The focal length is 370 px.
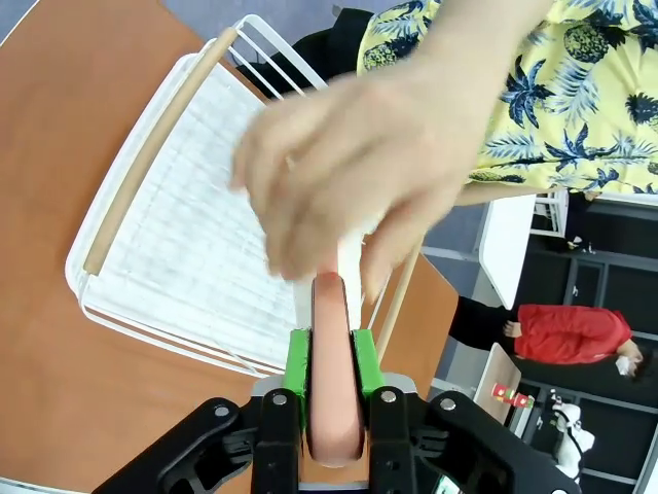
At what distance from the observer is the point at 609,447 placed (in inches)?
110.55

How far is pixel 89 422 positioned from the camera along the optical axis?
0.35 m

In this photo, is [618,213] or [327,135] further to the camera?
[618,213]

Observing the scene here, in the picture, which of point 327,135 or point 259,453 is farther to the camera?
point 327,135

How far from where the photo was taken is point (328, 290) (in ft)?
0.54

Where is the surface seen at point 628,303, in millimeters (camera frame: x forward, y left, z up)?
(3550, -3737, -628)

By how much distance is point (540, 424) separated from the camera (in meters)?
3.67

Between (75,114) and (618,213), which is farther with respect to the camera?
(618,213)

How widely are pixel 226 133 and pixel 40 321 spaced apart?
12.62 inches

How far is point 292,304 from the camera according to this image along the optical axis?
57.7cm

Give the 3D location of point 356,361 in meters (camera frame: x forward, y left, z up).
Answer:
(0.131, -0.010, -0.039)

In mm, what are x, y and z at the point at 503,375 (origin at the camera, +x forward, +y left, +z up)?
(2061, -1084, -760)

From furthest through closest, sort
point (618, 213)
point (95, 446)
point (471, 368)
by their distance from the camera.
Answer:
point (618, 213)
point (471, 368)
point (95, 446)

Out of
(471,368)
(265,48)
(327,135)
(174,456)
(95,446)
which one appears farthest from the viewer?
(471,368)

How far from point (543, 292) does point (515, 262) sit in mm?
3966

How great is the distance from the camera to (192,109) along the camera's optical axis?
0.41 metres

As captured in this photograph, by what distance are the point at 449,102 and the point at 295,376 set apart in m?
0.16

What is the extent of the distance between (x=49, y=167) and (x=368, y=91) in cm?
32.8

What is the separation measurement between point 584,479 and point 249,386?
4.41 m

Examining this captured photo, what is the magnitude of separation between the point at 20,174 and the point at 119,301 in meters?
0.18

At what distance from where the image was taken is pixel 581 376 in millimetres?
3447

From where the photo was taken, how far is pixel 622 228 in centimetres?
396.8

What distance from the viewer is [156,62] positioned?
0.36m
